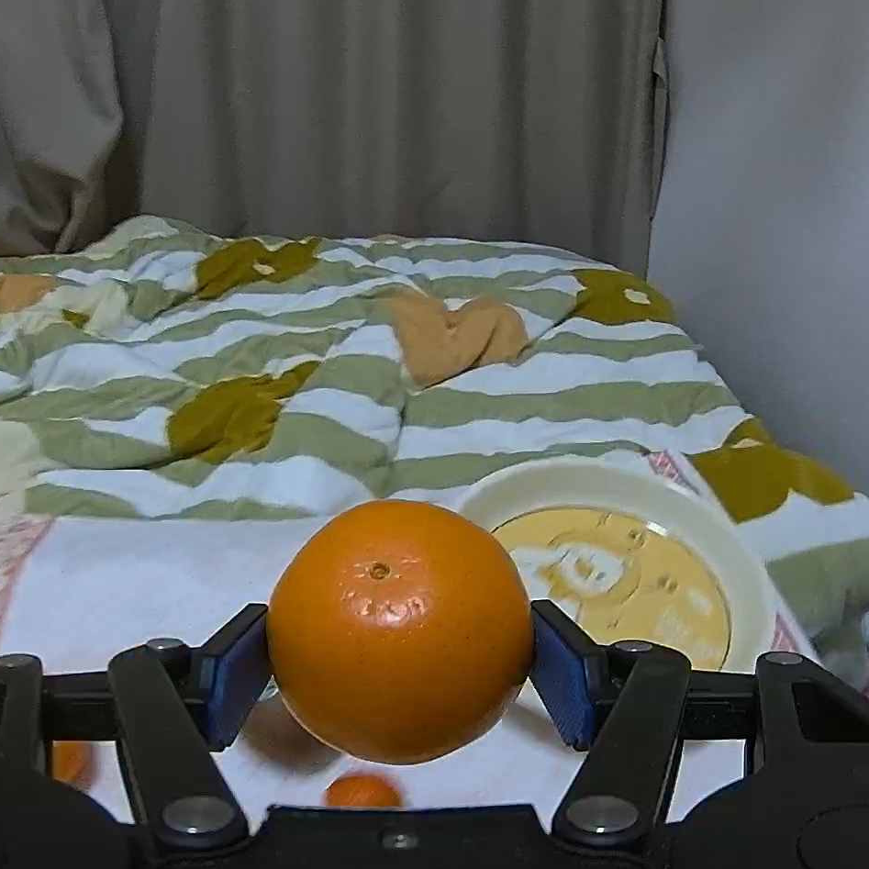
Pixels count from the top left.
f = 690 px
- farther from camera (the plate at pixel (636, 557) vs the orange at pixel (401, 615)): plate
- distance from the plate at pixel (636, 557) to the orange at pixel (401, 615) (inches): 12.7
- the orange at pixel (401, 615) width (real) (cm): 5.2
